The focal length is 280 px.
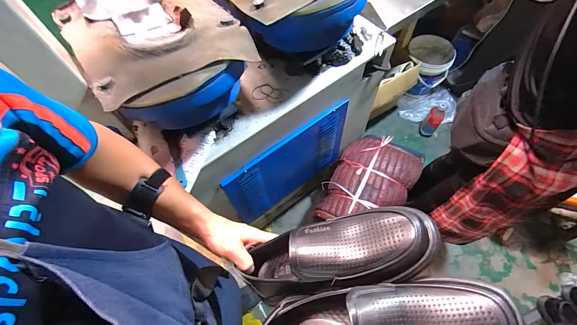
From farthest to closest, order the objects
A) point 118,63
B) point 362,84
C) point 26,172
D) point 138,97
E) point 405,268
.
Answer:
1. point 362,84
2. point 118,63
3. point 138,97
4. point 405,268
5. point 26,172

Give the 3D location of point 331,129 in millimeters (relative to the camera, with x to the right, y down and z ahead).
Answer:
(151, -114, 971)

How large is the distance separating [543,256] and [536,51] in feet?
4.310

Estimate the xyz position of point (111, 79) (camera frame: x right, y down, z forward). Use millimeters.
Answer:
(-329, -154, 517)

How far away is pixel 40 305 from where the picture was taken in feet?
0.610

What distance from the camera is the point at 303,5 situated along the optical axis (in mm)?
568

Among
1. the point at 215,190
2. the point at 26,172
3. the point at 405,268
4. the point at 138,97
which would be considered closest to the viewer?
the point at 26,172

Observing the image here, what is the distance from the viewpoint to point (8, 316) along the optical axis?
169 millimetres

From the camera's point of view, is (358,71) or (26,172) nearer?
(26,172)

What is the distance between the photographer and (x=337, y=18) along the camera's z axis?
59.1 centimetres

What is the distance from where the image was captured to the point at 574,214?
1103 millimetres

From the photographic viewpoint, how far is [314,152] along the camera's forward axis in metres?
0.999

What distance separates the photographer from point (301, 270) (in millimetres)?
342

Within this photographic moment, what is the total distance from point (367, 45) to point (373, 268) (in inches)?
28.82

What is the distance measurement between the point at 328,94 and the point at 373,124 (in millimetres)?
951

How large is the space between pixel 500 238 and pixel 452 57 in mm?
1039

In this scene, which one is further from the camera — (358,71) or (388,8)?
(388,8)

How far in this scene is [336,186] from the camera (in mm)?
1131

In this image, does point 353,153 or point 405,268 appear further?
point 353,153

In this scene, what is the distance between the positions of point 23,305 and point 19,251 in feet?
0.112

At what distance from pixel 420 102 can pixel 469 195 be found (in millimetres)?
1149

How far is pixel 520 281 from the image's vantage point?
130.7 cm

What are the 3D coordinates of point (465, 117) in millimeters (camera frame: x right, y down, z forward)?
(424, -108, 667)
